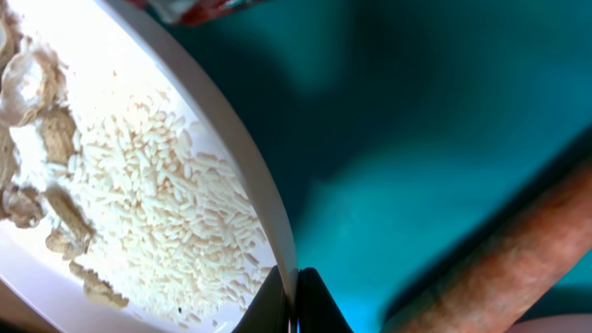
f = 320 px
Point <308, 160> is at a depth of 4.4in.
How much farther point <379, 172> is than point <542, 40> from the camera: 1.1in.
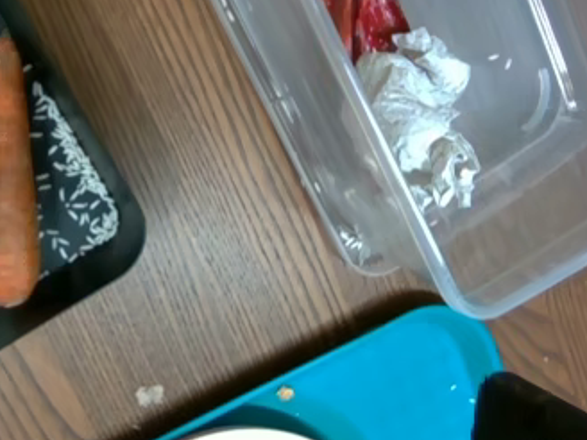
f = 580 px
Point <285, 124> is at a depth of 12.7in.
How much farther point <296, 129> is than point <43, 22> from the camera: 2.3in.
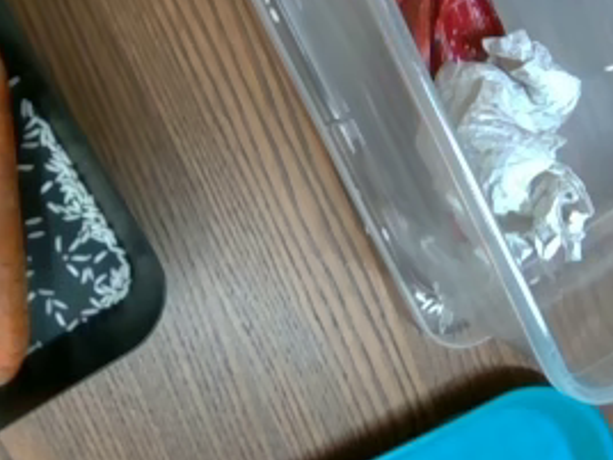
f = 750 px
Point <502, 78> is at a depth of 10.7in.
